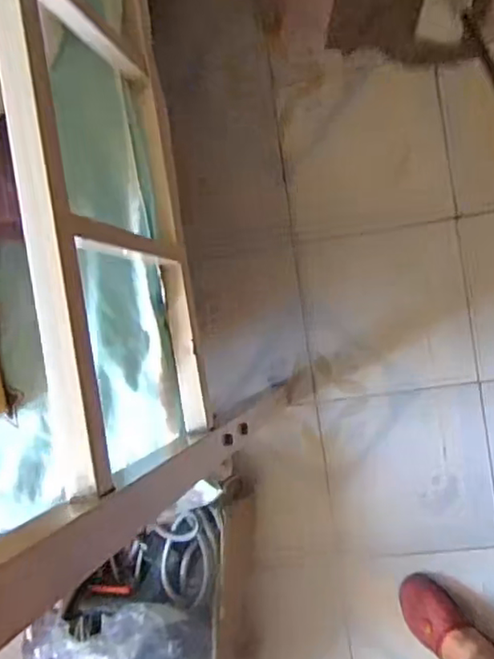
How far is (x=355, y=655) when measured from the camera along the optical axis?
3.555ft

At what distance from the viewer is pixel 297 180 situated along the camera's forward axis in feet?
3.675

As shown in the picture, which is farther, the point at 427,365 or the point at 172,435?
the point at 427,365

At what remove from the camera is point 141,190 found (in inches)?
26.54

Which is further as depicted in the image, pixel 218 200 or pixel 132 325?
pixel 218 200

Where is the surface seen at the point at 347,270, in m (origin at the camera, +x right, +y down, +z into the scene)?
(0.190, -0.110, 1.120)

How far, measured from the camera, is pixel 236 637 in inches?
43.20

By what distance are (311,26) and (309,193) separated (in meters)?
0.294

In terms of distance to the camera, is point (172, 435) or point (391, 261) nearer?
point (172, 435)

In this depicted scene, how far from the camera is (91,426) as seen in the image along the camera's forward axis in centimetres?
44.9

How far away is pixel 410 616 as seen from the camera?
3.342 ft

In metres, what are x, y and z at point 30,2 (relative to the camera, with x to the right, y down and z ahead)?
(-0.155, -0.236, 0.459)

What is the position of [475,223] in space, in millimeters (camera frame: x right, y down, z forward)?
(409, -190, 1052)

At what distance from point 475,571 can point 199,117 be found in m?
0.937

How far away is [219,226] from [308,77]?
31.4 centimetres

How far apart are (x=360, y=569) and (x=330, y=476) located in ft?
0.583

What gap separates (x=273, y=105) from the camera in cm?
110.4

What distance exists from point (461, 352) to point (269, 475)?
1.353ft

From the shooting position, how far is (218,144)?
110.6cm

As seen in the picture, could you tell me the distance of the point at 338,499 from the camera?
3.607ft

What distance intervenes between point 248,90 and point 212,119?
84 millimetres
